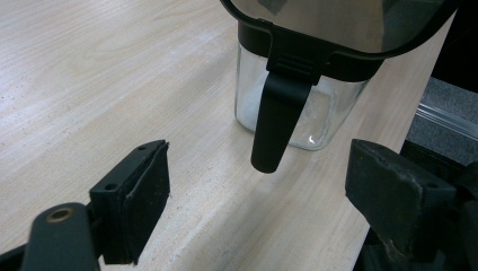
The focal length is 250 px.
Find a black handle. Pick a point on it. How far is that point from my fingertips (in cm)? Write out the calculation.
Where the fingertips would meet: at (260, 151), depth ≈ 11.4 cm
Black handle: at (285, 90), depth ≈ 9.9 cm
Ahead = object depth - fingertip depth = 9.9 - 11.4 = -1.5 cm
Right of the fingertips ≈ 0.9 cm
Down from the fingertips ≈ -2.5 cm
Straight-line distance = sqrt(ahead^2 + right^2 + down^2) = sqrt((-1.5)^2 + 0.9^2 + (-2.5)^2) = 3.1 cm
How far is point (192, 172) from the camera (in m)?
0.159
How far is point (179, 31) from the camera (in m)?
0.248
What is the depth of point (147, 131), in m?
0.174
